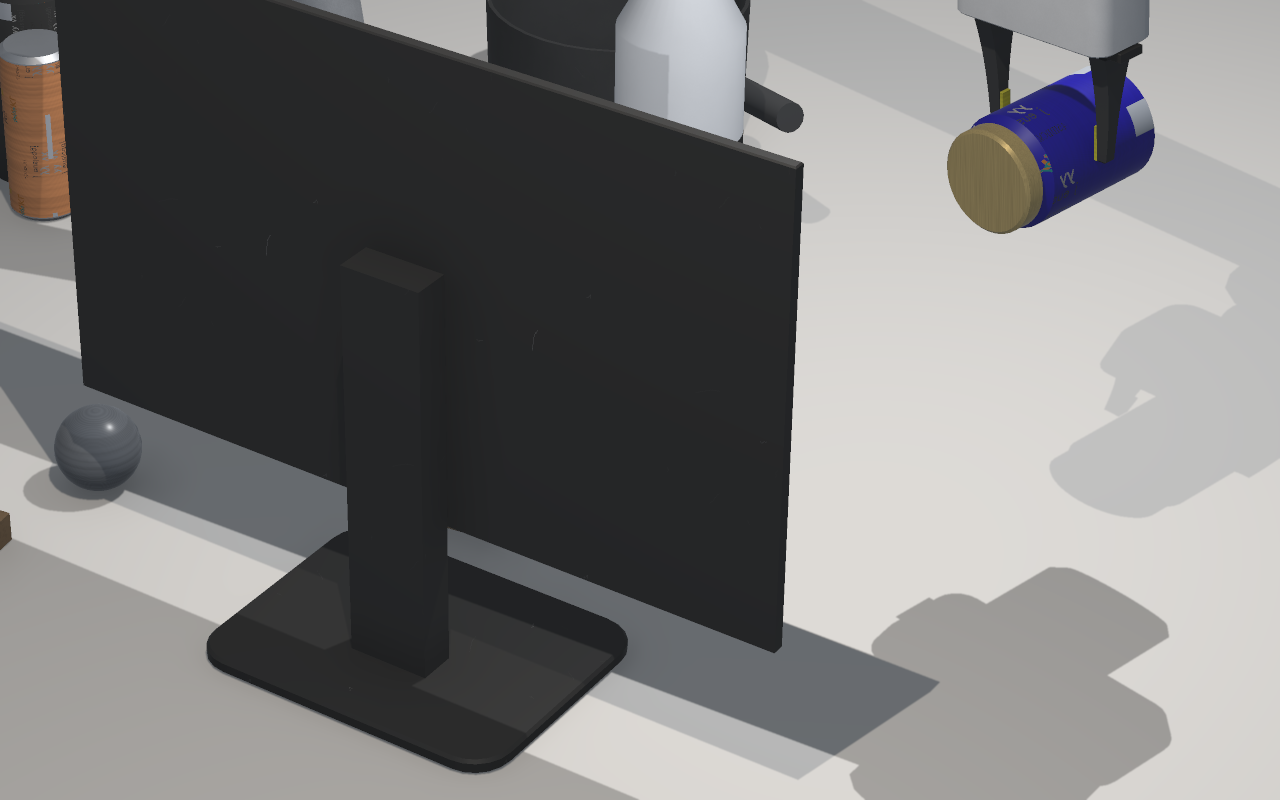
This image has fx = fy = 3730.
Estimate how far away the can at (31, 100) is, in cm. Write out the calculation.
Real size ≈ 14.0 cm
Edges: (26, 30), (40, 220)
Apparent size = sqrt((40 - 26)^2 + (220 - 30)^2) = 191 px
Distance from the camera = focal length * real size / apparent size = 3730 * 14.0 / 191 = 273.4 cm
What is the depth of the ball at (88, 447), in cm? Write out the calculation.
Real size ≈ 5.6 cm
Edges: (54, 447), (141, 447)
Apparent size = 141 - 54 = 87 px
Distance from the camera = focal length * real size / apparent size = 3730 * 5.6 / 87 = 240.1 cm
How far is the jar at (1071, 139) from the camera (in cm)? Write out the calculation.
Real size ≈ 12.9 cm
Edges: (955, 198), (1146, 102)
Apparent size = sqrt((1146 - 955)^2 + (198 - 102)^2) = 214 px
Distance from the camera = focal length * real size / apparent size = 3730 * 12.9 / 214 = 224.8 cm
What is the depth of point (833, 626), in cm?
231.7
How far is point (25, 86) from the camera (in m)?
2.666
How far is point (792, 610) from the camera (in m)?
2.331
